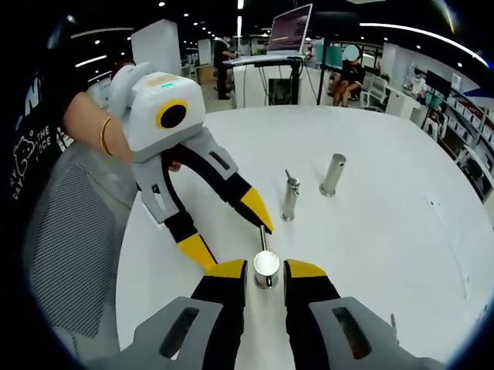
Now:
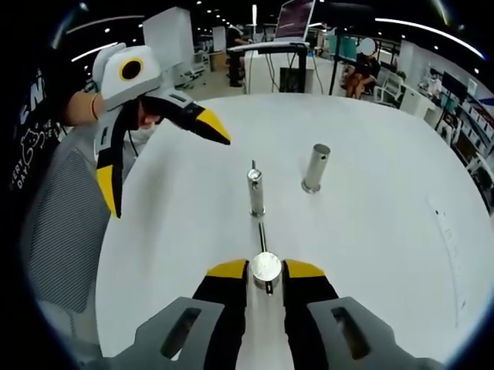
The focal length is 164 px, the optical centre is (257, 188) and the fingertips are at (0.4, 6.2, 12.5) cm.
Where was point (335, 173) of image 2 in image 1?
[344, 178]
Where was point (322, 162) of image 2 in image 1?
[340, 168]
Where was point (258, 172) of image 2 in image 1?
[296, 180]
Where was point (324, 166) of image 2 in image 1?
[341, 172]
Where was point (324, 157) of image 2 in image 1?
[342, 164]
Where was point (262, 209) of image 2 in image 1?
[293, 213]
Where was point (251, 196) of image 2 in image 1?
[285, 200]
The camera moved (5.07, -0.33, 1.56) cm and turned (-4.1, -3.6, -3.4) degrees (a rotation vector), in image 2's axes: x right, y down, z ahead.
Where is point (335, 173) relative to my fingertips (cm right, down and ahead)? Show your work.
Match in image 1: (344, 178)
Lens distortion: too large to triangulate
Estimated depth ~ 23.2 cm
Right of the camera ~ 12.0 cm
Down from the camera ~ -2.2 cm
Offset = (right, down, depth) - fingertips = (12.0, -2.2, 23.2) - (0.4, 6.2, 12.5) = (11.6, -8.4, 10.7) cm
Is that point where the fingertips would close? no
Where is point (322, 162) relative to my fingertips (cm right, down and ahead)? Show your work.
Match in image 1: (340, 168)
Lens distortion: too large to triangulate
Estimated depth ~ 17.1 cm
Right of the camera ~ 7.2 cm
Down from the camera ~ -2.9 cm
Offset = (right, down, depth) - fingertips = (7.2, -2.9, 17.1) - (0.4, 6.2, 12.5) = (6.8, -9.1, 4.6) cm
Is that point where the fingertips would close? no
